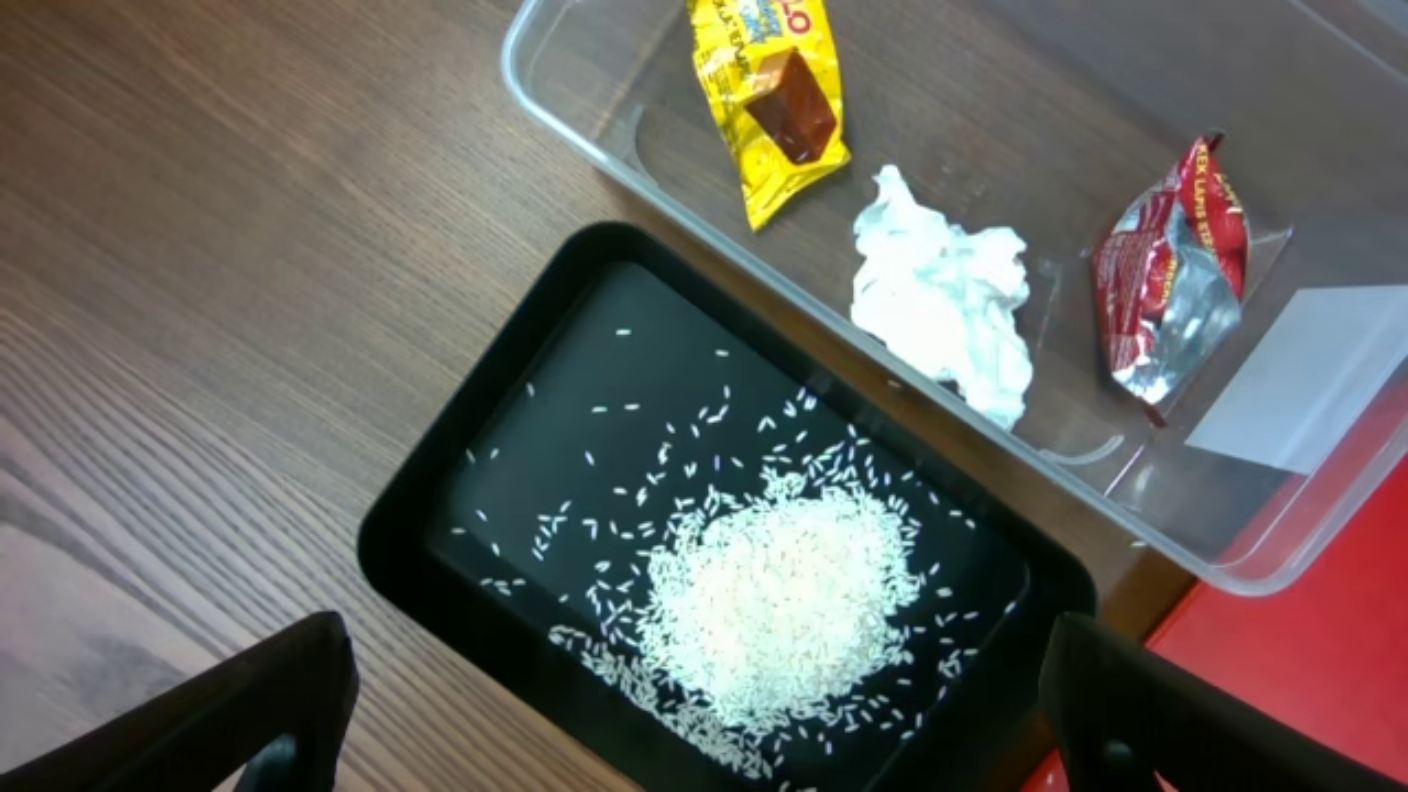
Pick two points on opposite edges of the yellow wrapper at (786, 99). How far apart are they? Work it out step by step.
True size ≈ 5.4 cm
Opposite edges: (713, 117), (842, 87)
Size in pixels = √((842 - 713)² + (117 - 87)²) = 132 px
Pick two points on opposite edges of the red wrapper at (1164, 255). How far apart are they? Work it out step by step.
True size ≈ 6.1 cm
Opposite edges: (1123, 217), (1238, 323)
Size in pixels = √((1238 - 1123)² + (323 - 217)²) = 156 px
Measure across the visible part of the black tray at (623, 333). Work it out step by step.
True size ≈ 20.2 cm
Opposite edges: (596, 748), (857, 396)
Size in pixels = √((857 - 596)² + (748 - 396)²) = 438 px
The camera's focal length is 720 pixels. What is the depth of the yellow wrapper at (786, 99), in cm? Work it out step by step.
Depth = focal length × true size / size in pixels = 720 × 5.4 / 132 = 29.5 cm
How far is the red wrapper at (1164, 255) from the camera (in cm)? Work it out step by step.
Depth = focal length × true size / size in pixels = 720 × 6.1 / 156 = 28.2 cm
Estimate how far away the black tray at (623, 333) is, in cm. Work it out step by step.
Depth = focal length × true size / size in pixels = 720 × 20.2 / 438 = 33.2 cm
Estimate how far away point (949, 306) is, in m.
0.292
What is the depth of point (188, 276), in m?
0.335
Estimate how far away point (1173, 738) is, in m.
0.070
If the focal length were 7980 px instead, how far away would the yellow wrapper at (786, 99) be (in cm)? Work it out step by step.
Depth = focal length × true size / size in pixels = 7980 × 5.4 / 132 = 326.5 cm
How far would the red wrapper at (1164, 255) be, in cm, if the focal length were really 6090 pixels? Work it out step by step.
Depth = focal length × true size / size in pixels = 6090 × 6.1 / 156 = 238.1 cm
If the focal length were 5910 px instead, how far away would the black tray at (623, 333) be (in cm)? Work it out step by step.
Depth = focal length × true size / size in pixels = 5910 × 20.2 / 438 = 272.6 cm
